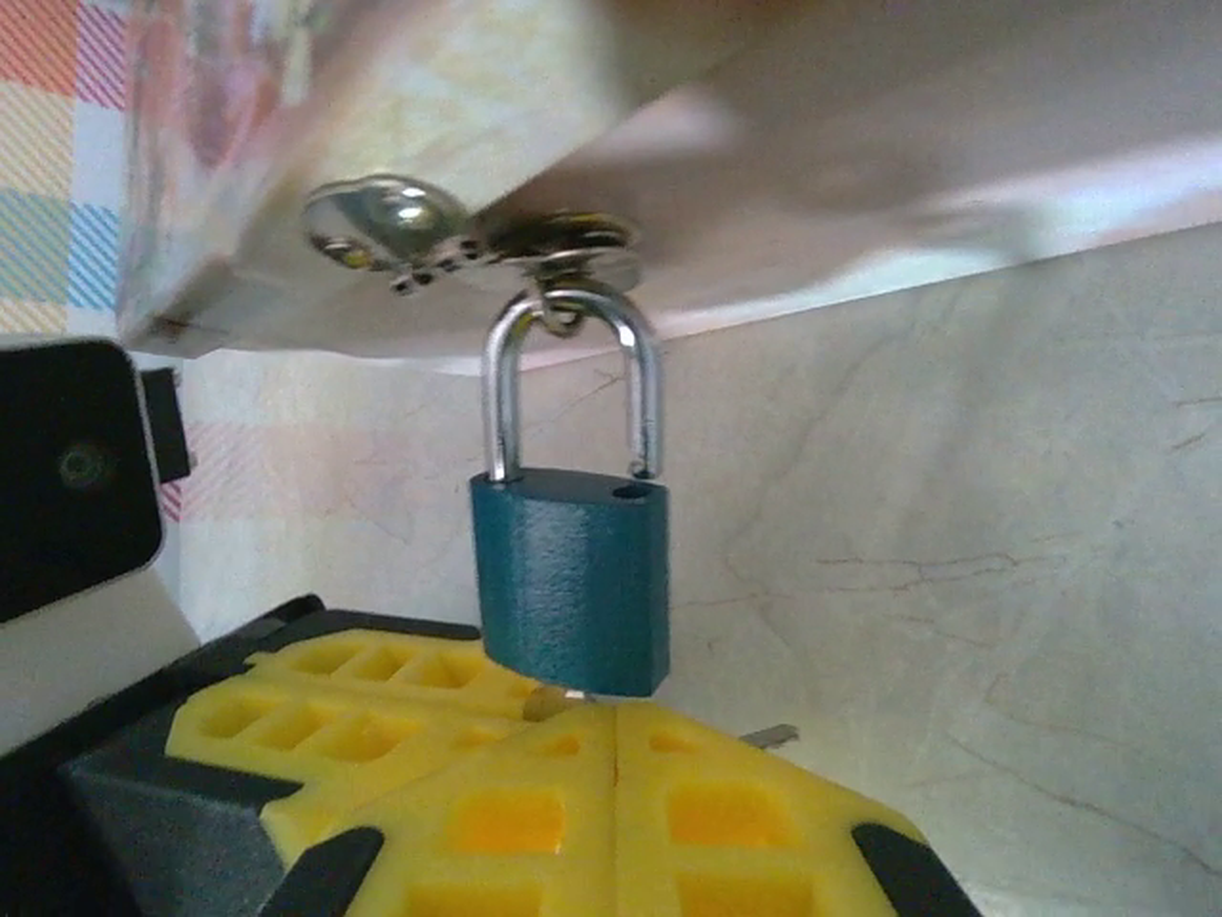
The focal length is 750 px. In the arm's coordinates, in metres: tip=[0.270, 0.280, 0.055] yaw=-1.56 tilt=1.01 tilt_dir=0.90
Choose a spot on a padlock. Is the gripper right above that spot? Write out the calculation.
Padlock: pixel (569, 543)
Going straight down, the gripper lands at: (828, 696)
Offset right in the image ~ 0.005 m (measured parallel to the ground, though from here the point appears left of the landing spot)
Offset up in the image ~ 0.025 m
Image right, in the arm's axes = (cos(yaw), sin(yaw)) = (cos(-1.56), sin(-1.56)) = (0.011, -1.000)
Image up, in the arm's axes = (-sin(yaw), cos(yaw)) = (1.000, 0.011)
Move = offset right * image right + offset up * image up = 0.005 * (0.011, -1.000) + 0.025 * (1.000, 0.011) = (0.025, -0.005) m
New position = tip + move = (0.270, 0.280) + (0.025, -0.005) = (0.295, 0.275) m
Distance to move = sqrt(0.025**2 + (-0.005)**2) = 0.025 m
Lined up (within 0.02 m)? 0.025 >= 0.02, so no
